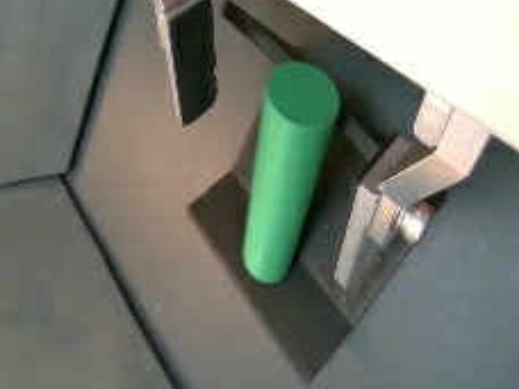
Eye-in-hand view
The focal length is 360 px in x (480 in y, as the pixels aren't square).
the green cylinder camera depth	5.8 in.
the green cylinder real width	1.2 in.
